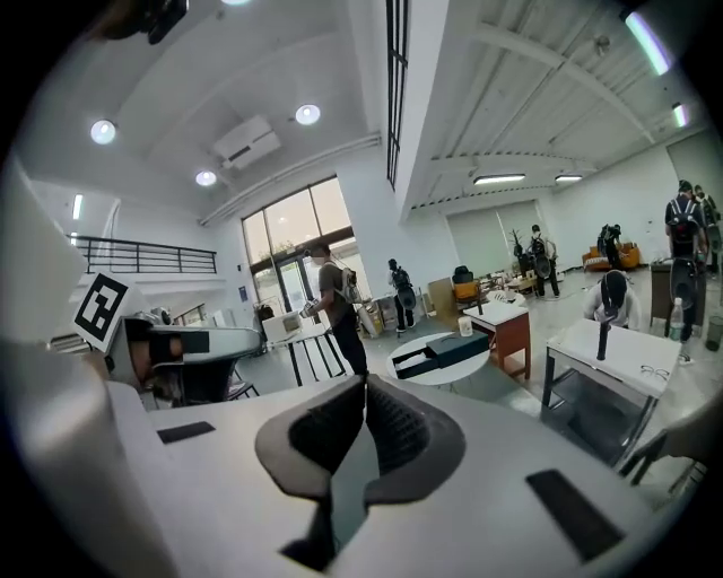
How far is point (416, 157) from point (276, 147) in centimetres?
426.4

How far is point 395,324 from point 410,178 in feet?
9.718

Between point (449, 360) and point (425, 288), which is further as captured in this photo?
point (425, 288)

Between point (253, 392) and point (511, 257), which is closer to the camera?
point (253, 392)

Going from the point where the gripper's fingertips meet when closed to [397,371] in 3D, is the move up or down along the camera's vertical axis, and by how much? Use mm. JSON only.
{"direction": "down", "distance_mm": 292}

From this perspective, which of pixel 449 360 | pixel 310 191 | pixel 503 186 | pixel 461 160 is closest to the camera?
pixel 449 360

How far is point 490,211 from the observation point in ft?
13.290

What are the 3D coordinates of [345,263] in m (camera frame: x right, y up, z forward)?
(-0.583, 0.776, 4.860)

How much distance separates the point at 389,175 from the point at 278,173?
318.5cm

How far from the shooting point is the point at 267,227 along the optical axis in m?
5.092

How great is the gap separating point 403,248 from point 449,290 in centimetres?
160.2

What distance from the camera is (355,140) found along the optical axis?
12.761 ft

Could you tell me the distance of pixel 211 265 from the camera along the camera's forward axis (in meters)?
4.728

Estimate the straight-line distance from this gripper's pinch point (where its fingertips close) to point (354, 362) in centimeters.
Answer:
183.0

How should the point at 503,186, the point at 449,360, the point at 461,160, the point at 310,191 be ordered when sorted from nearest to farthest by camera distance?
the point at 449,360
the point at 461,160
the point at 503,186
the point at 310,191

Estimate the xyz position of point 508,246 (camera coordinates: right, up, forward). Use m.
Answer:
(4.161, 1.275, 4.030)

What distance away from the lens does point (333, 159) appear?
172.82 inches

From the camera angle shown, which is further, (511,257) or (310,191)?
(310,191)

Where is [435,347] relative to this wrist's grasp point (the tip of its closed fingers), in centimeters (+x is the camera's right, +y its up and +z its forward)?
(32.2, -20.2, 61.1)

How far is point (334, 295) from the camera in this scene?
171.0 cm

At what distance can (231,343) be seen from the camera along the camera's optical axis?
12.2 cm

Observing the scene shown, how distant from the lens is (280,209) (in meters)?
5.052

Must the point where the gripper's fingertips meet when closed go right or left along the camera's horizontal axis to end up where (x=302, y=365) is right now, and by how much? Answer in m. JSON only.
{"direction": "left", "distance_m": 1.216}

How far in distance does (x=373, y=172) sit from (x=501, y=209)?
3919mm

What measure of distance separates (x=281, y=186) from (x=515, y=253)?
727.1 centimetres

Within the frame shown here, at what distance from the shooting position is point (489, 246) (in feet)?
13.514

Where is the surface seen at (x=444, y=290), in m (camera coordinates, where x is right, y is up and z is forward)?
(2.042, -0.005, 4.187)
